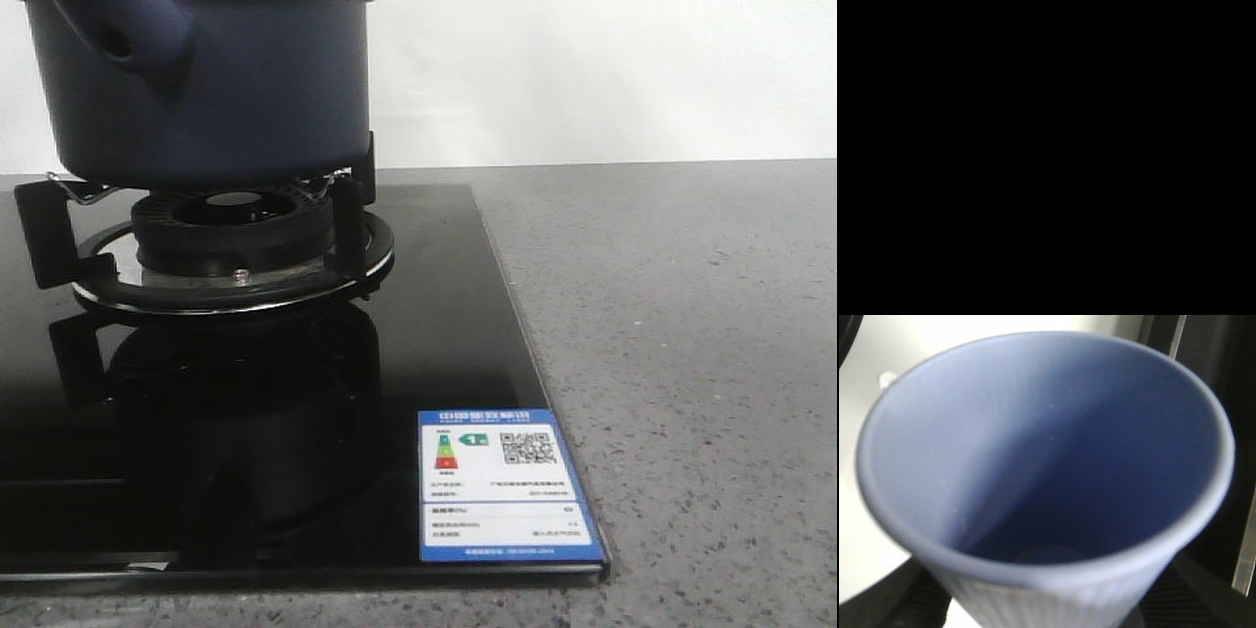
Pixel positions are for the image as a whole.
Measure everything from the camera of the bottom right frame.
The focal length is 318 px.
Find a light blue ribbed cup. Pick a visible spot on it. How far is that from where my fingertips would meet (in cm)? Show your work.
Where the fingertips would meet: pixel (1051, 551), depth ≈ 11.7 cm
Light blue ribbed cup: pixel (1035, 445), depth ≈ 12.3 cm
Ahead = object depth - fingertip depth = 12.3 - 11.7 = 0.6 cm
Right of the fingertips ≈ -0.6 cm
Down from the fingertips ≈ -3.9 cm
Distance = √(ahead² + right² + down²) = √(0.6² + (-0.6)² + (-3.9)²) = 4.0 cm
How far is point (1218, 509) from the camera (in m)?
0.320
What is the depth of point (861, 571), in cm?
34.6
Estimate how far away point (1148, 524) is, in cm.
10.3
